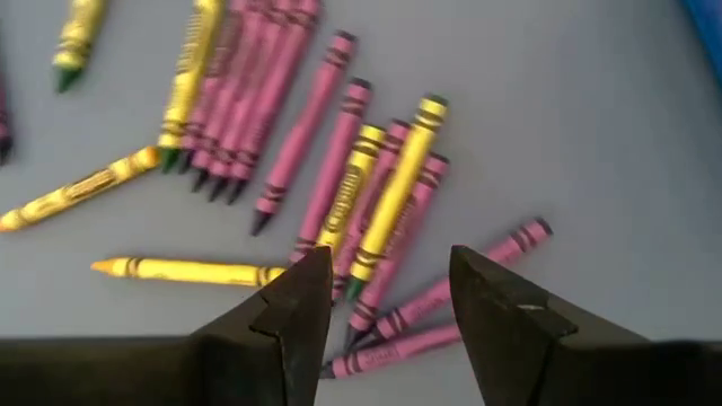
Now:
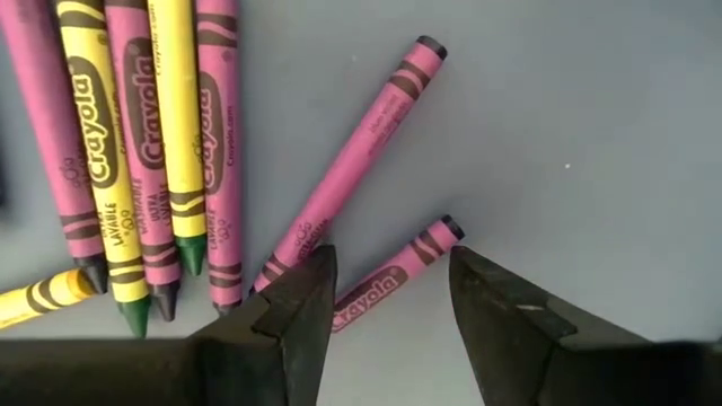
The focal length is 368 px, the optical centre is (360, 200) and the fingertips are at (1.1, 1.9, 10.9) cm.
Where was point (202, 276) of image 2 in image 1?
[348, 304]
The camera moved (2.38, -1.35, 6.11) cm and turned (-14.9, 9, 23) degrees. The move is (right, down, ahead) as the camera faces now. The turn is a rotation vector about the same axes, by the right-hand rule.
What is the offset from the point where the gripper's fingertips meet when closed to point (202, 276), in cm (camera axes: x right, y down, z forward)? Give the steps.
In image 1: (348, 304)
Lens distortion: small
With the camera's turn undone = (348, 304) rotated by (14.9, -9, -23) degrees = (314, 216)
Shift in x = 314 - 202 = 112 px
Pixels from centre = 314 - 360 = -46 px
Depth = (focal length * move right - pixels from centre * move ahead) / shift = (368 * 2.38 - (-46) * 6.11) / 112 = (875.84 - (-281.06)) / 112 = 1156.9 / 112 = 10.3 cm
Right of the camera = (x - centre x) * depth / focal length = (202 - 360) * 10.3 / 368 = -4.4 cm
Down from the camera = (y - centre y) * depth / focal length = (276 - 200) * 10.3 / 368 = 2.1 cm
Offset = (right, down, depth) - fingertips = (-4.4, 2.1, 10.3) - (1.1, 1.9, 10.9) = (-5.5, 0.2, -0.6) cm
Between the fingers? no
